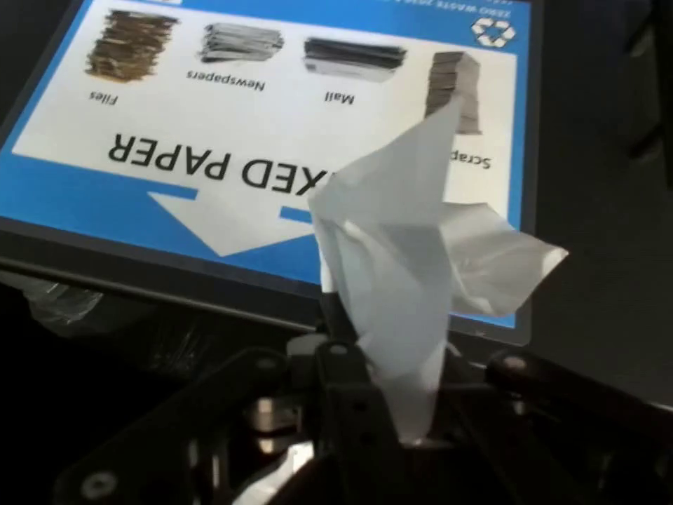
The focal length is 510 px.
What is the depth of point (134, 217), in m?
0.27
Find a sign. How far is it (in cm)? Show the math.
Location: (210, 100)
Edge pixels: (5, 141), (524, 141)
Apparent span = 524 - 5 = 519 px
True span ≈ 29.5 cm
Distance = focal length * true span / apparent span = 510 * 29.5 / 519 = 29.0 cm
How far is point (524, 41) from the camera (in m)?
0.32
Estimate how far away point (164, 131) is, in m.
0.30
